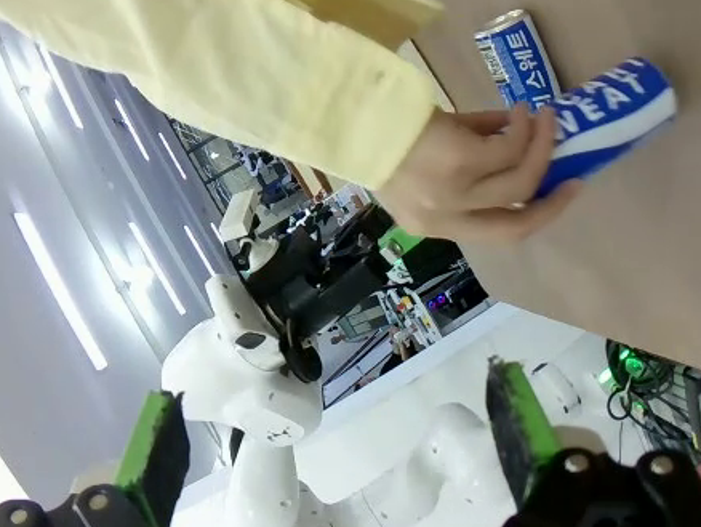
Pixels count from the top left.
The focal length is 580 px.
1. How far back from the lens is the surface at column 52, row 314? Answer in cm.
~305.0 centimetres
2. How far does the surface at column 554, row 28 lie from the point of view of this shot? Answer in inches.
~16.6 inches
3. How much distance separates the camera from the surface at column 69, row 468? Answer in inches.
~95.6 inches
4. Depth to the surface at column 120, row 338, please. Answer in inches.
~152.3 inches
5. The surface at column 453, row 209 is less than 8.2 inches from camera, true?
No
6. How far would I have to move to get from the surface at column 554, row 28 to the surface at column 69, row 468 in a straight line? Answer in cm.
~279.3 centimetres
